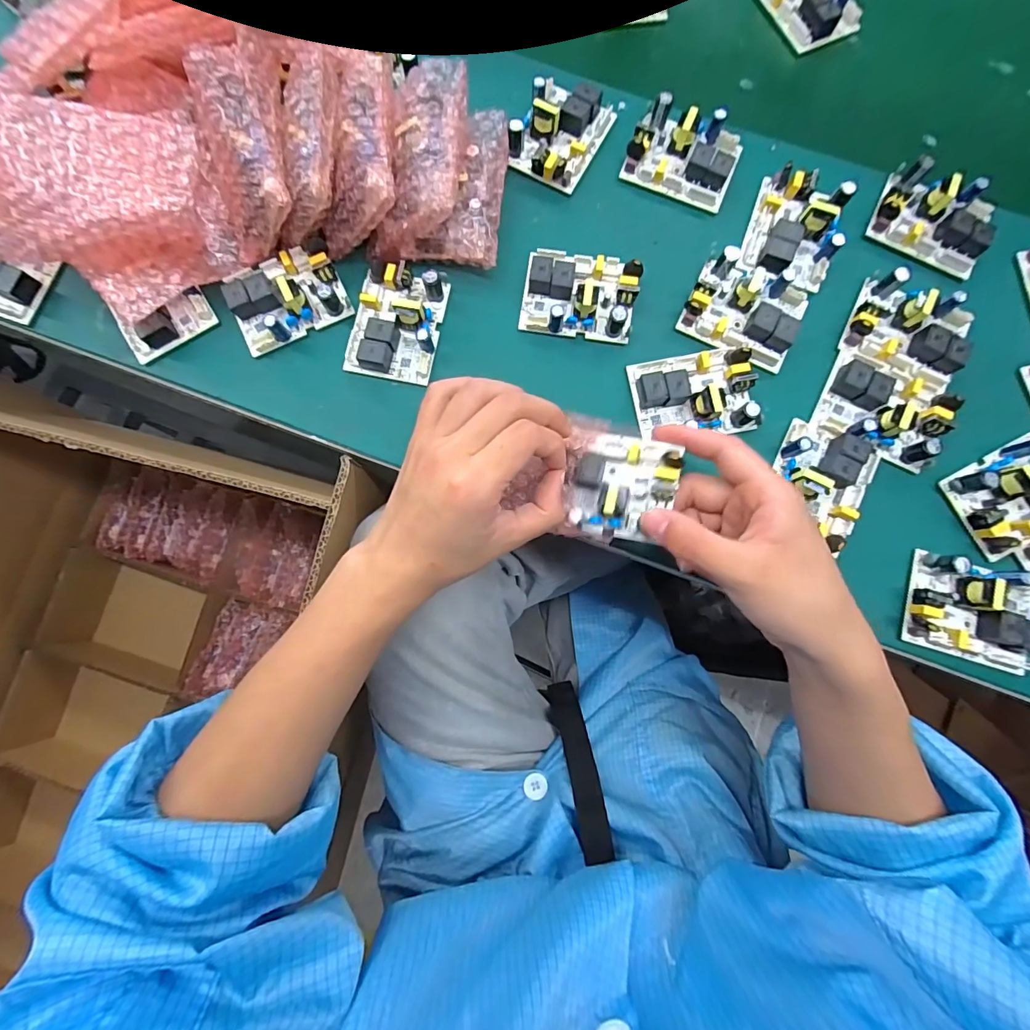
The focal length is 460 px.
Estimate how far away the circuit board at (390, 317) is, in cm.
33.2
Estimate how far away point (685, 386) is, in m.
0.308
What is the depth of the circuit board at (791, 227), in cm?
33.6
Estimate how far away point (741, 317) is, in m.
0.321
